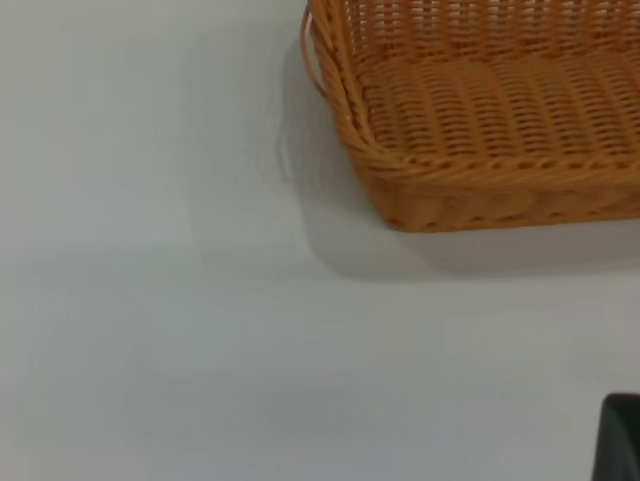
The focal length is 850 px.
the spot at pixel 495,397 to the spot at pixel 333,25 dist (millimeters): 230
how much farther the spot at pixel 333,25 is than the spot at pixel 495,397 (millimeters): 66
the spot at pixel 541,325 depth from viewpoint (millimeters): 450
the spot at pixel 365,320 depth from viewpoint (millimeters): 457
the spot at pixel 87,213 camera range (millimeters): 499
